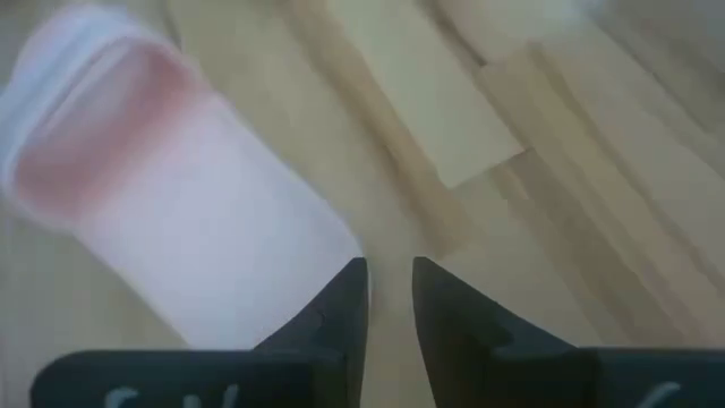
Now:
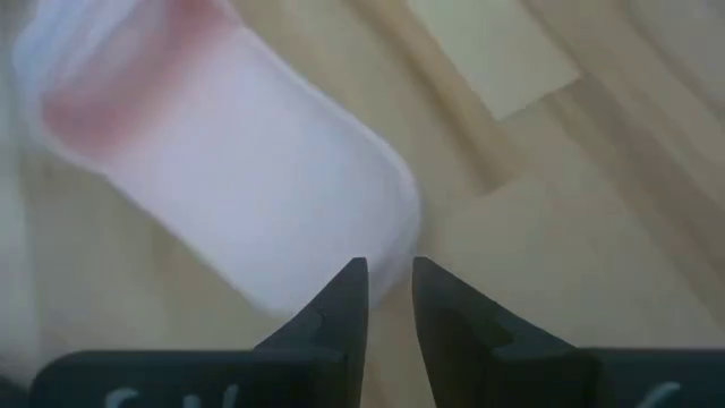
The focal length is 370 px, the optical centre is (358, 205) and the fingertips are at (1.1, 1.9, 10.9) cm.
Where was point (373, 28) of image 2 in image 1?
[341, 98]
